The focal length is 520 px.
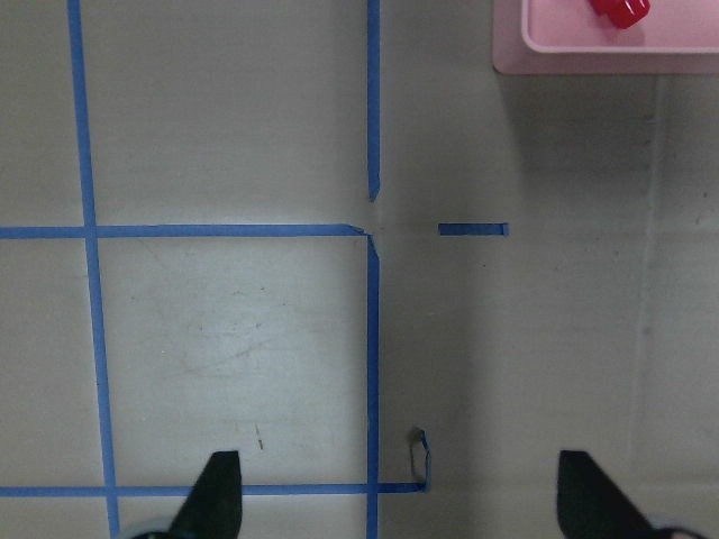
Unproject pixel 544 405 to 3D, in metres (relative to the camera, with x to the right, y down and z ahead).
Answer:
(0.164, 0.125, 0.473)

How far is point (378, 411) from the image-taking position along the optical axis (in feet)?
1.545

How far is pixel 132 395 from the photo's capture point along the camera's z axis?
46.4 centimetres

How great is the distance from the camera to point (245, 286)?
45.2cm

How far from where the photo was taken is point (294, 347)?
1.511 ft

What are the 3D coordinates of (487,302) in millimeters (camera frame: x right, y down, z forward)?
(108, 30, 458)

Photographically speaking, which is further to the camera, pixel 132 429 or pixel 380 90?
pixel 132 429

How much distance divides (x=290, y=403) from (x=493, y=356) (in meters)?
0.187

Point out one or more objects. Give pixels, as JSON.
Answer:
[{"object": "red brick", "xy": [620, 10]}]

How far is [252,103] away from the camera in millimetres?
428

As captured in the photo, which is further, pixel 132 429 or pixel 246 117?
pixel 132 429

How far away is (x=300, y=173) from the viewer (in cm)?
43.8

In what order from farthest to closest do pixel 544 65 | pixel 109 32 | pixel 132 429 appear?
pixel 132 429
pixel 109 32
pixel 544 65

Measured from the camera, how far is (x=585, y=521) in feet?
0.415

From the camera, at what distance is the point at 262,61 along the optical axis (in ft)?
1.389

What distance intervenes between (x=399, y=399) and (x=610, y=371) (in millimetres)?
193

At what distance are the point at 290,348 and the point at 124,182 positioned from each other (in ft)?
0.654

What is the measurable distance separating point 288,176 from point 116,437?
0.927ft
